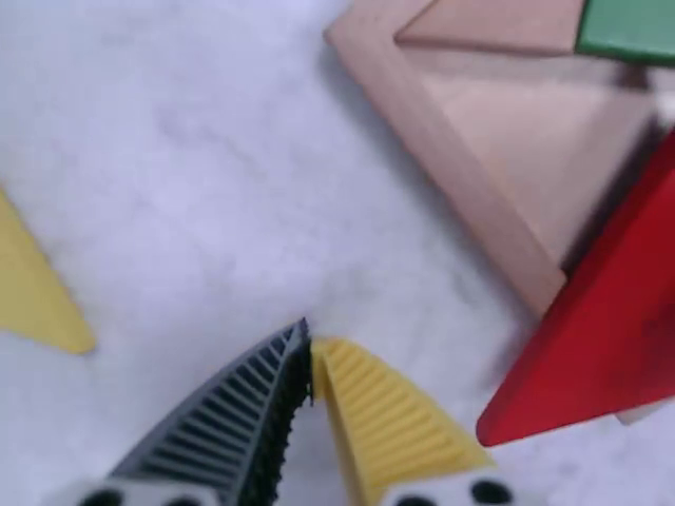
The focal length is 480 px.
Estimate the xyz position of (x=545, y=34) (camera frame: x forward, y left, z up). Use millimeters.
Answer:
(99, -43, 46)

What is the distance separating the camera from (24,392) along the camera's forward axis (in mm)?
134

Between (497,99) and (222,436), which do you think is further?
(497,99)

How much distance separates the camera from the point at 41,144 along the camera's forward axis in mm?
113

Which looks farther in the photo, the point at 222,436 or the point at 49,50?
the point at 49,50

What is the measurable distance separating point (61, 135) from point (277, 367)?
74mm

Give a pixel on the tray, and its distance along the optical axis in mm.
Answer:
[454,158], 107 mm

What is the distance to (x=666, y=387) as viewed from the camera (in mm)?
114

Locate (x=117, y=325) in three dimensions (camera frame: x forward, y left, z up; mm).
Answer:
(127, 58, -19)

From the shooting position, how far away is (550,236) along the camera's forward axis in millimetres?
119

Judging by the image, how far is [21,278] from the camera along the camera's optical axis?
115mm

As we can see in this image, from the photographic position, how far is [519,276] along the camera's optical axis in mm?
118

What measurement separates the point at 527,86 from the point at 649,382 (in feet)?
0.246

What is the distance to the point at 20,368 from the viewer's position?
0.131 metres

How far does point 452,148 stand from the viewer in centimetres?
10.6

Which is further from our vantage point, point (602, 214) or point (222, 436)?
point (602, 214)

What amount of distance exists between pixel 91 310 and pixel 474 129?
0.107 metres

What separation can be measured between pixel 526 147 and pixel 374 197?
3.7 centimetres
